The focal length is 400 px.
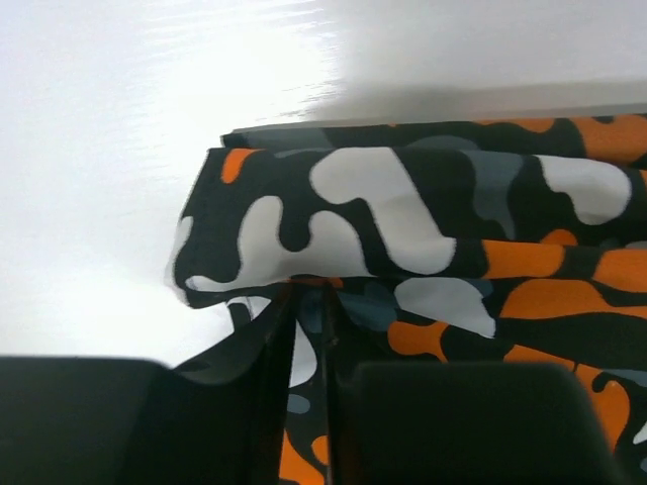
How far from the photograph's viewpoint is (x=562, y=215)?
0.364 ft

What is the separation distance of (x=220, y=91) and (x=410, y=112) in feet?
0.197

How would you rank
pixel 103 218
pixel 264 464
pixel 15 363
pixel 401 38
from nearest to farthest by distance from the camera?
pixel 15 363 < pixel 264 464 < pixel 401 38 < pixel 103 218

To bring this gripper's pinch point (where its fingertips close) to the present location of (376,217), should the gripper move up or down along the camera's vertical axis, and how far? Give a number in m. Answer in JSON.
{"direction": "up", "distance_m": 0.025}

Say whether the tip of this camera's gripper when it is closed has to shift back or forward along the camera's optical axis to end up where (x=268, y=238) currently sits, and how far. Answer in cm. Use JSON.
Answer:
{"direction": "back", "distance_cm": 2.9}

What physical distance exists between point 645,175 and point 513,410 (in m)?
0.109

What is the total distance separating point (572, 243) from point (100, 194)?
0.521 ft

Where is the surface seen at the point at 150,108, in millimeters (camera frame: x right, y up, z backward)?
(-57, 46, -131)

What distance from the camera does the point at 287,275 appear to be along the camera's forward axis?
12.4 cm

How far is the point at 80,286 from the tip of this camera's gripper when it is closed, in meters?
0.097

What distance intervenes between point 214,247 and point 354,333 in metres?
0.054

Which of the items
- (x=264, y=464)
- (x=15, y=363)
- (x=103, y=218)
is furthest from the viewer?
(x=103, y=218)

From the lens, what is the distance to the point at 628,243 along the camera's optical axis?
11.3cm

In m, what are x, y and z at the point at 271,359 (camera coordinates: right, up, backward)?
(-0.011, -0.025, -0.087)

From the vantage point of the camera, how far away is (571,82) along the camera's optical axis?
11.3 centimetres

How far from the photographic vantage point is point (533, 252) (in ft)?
0.366

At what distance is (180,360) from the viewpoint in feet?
0.575

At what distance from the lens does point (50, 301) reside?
0.170m

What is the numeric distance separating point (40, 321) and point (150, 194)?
0.290ft

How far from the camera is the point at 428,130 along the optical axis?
0.385ft

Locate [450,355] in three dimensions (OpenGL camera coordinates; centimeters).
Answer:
(4.4, -3.7, -13.6)

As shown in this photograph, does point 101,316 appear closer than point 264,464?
No

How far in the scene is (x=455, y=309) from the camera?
0.419 feet

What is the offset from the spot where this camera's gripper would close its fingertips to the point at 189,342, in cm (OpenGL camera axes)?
(-5.1, -2.4, -2.1)

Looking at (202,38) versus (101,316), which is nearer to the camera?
(202,38)

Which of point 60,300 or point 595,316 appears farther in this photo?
point 60,300

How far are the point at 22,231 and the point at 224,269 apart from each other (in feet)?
0.315
